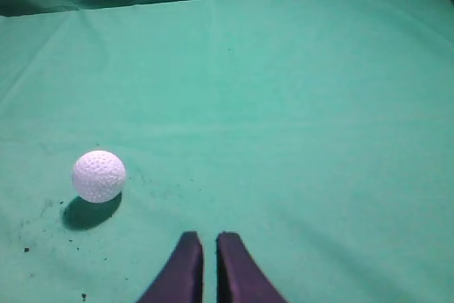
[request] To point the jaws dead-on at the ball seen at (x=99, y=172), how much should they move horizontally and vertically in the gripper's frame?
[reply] Move the gripper 7.2 centimeters left and 7.4 centimeters down.
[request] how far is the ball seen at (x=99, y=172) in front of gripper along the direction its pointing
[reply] 16.9 centimeters.
